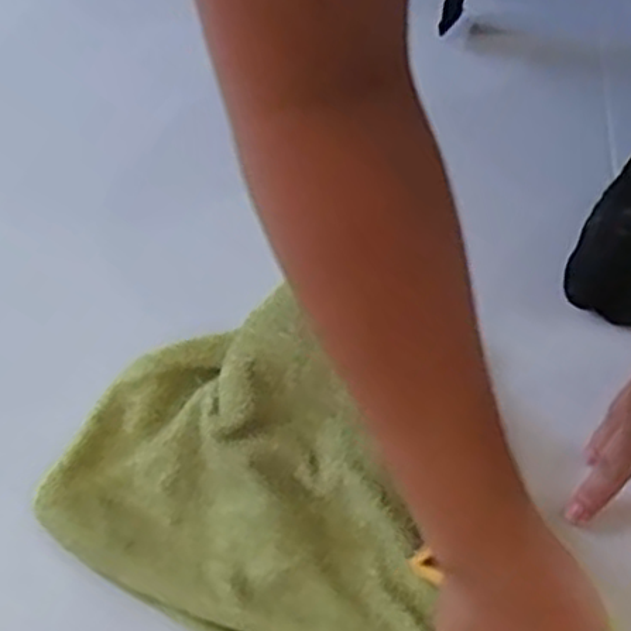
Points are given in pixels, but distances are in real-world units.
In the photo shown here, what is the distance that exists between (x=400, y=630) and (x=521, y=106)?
1.097ft

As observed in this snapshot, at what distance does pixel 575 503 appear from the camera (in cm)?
47.2

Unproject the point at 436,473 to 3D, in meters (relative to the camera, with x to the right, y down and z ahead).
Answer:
(0.047, 0.062, 0.336)

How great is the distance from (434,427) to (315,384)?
0.154 meters

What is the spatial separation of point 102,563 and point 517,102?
0.377 meters

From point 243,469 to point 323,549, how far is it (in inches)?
2.38

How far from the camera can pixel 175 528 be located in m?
0.474

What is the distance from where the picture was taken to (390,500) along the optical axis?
465 millimetres

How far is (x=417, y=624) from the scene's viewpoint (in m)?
0.449

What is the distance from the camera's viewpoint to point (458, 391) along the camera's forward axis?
0.343m

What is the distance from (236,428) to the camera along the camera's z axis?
0.472 meters

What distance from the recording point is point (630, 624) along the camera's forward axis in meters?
0.454

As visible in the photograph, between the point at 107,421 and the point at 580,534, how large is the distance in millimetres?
268

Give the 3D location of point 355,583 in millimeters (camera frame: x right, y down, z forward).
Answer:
(21, 142, 459)

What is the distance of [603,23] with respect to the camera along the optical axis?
581 millimetres

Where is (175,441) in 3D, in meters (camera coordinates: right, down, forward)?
(-0.076, 0.070, 0.485)

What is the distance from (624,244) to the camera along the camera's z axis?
496mm

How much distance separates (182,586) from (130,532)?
0.136 ft
